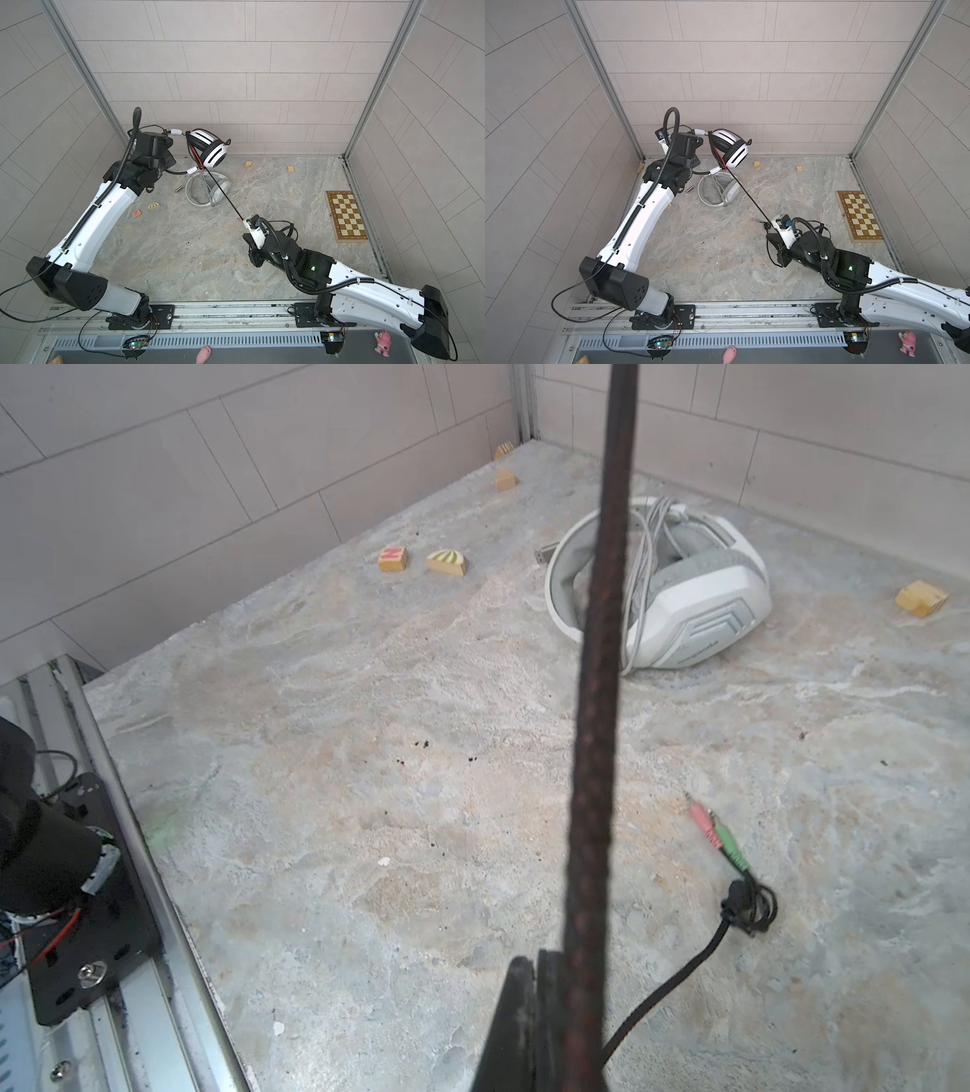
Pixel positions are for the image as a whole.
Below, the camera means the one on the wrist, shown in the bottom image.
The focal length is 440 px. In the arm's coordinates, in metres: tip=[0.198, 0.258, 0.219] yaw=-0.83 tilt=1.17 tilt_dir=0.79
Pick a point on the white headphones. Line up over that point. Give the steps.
White headphones: pixel (699, 623)
Spot straight below the gripper: (568, 1074)
Offset right in the picture ~ 0.122 m
Offset up in the picture ~ 0.264 m
Picture right, in the arm's axes = (cos(yaw), sin(yaw)) = (cos(-0.83), sin(-0.83)) = (0.675, -0.738)
Picture up, in the arm's axes = (-sin(yaw), cos(yaw)) = (0.738, 0.675)
Move = offset right * picture right + offset up * picture up = 0.122 * (0.675, -0.738) + 0.264 * (0.738, 0.675) = (0.277, 0.088) m
Target = tip + move = (0.198, 0.258) + (0.277, 0.088) = (0.475, 0.346) m
Length of the move = sqrt(0.277**2 + 0.088**2) = 0.291 m
Lined up to begin with (within 0.02 m)? 0.291 >= 0.02, so no
